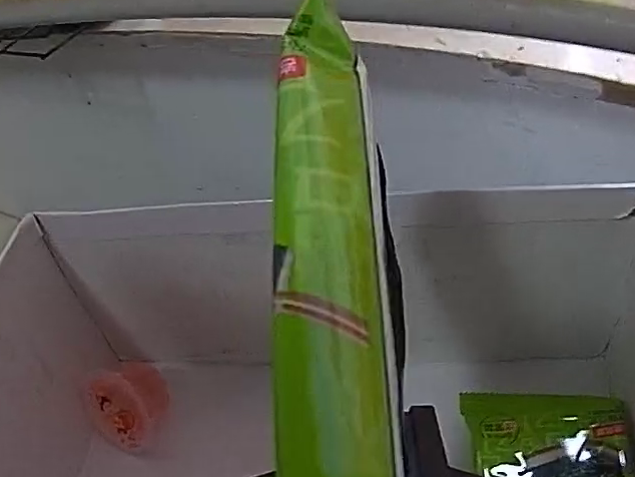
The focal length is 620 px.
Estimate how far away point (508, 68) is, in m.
0.290
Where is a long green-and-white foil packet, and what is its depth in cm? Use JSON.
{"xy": [339, 460], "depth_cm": 7.2}
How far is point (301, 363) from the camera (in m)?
0.079
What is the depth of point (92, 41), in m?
0.406
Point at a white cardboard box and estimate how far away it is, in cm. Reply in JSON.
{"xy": [533, 288], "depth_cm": 26.5}
